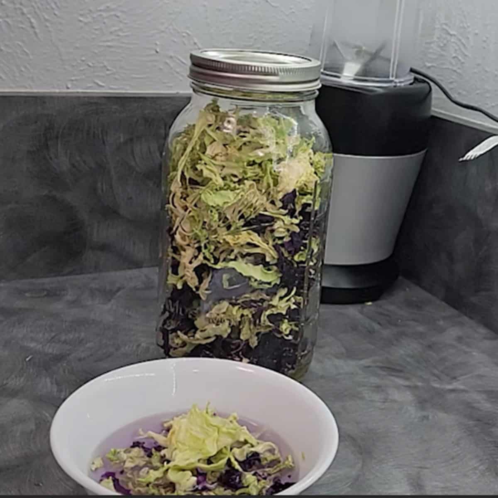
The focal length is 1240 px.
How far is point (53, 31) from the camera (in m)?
1.000
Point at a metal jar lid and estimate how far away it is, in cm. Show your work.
Location: (254, 70)
Endpoints: (191, 65), (319, 75)
Size in the image = √((319 − 191)² + (75 − 65)²) = 128 px
Actual size ≈ 8.6 cm
Depth = focal length × actual size / size in the image = 1240 × 8.6 / 128 = 83.3 cm
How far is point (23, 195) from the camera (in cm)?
102.1
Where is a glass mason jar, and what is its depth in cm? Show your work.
Location: (246, 211)
Endpoints: (236, 358), (254, 52)
Size in the image = √((254 − 236)² + (358 − 52)²) = 307 px
Actual size ≈ 21.0 cm
Depth = focal length × actual size / size in the image = 1240 × 21.0 / 307 = 84.8 cm
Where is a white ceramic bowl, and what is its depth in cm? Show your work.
Location: (179, 396)
Endpoints: (58, 410), (331, 413)
Size in the image = √((331 − 58)² + (413 − 410)²) = 273 px
Actual size ≈ 17.3 cm
Depth = focal length × actual size / size in the image = 1240 × 17.3 / 273 = 78.6 cm
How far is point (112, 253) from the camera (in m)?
1.083
